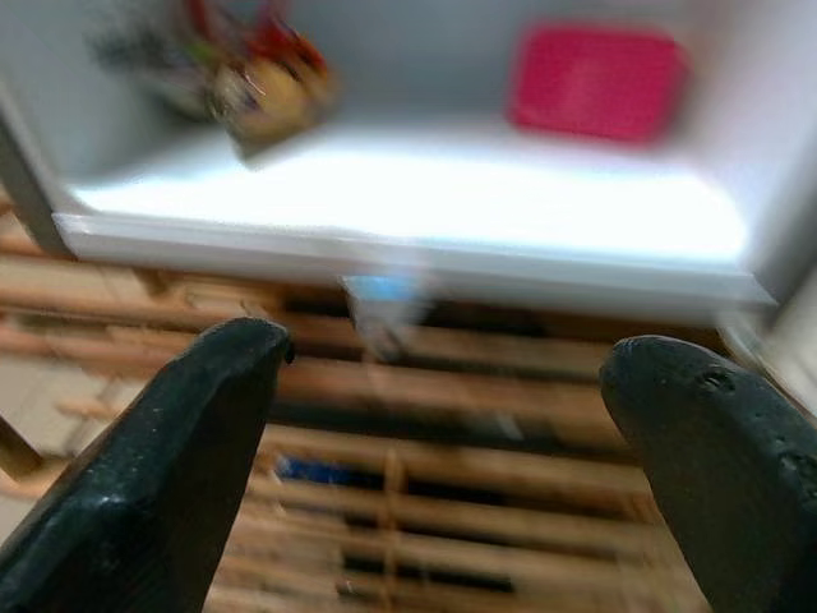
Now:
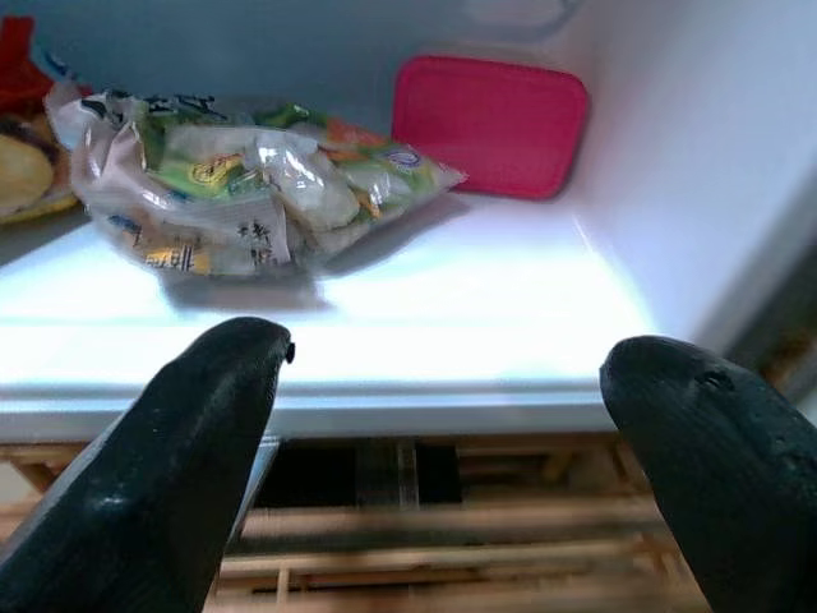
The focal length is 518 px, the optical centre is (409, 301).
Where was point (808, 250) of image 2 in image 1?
out of view
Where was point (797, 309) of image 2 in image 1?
out of view
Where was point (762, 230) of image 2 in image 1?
out of view
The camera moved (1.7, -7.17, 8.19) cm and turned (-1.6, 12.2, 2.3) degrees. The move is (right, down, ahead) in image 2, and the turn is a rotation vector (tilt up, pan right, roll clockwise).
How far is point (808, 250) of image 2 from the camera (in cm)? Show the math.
Match in image 1: out of view, so can't triangulate
Depth by eye ≈ 14.0 cm
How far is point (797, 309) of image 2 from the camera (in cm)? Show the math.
Match in image 1: out of view, so can't triangulate
Depth by eye ≈ 14.7 cm
